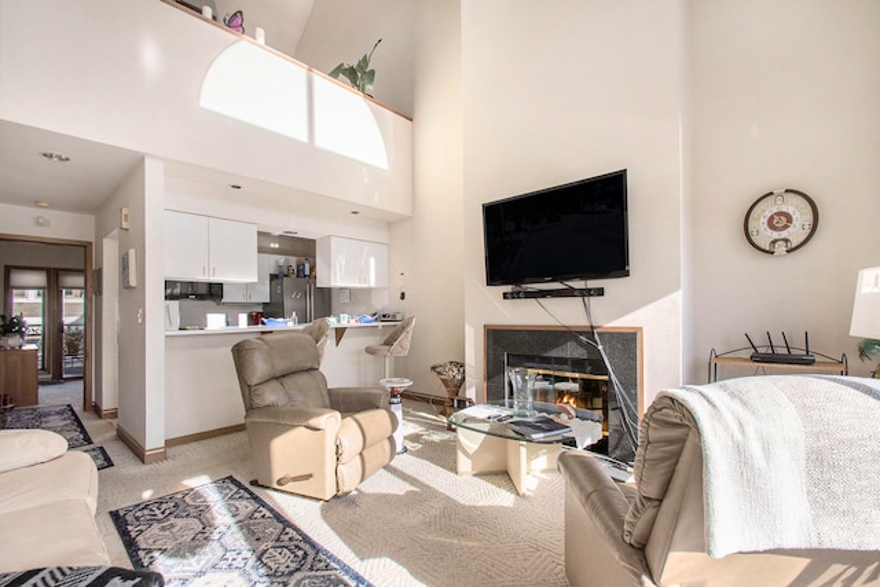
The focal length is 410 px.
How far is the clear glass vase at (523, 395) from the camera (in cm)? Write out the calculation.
Endpoints: (520, 367), (520, 416)
Real span: about 32.5 cm
Apparent span = 416 - 367 = 49 px
Distance = focal length * real span / apparent span = 410 * 32.5 / 49 = 271.9 cm
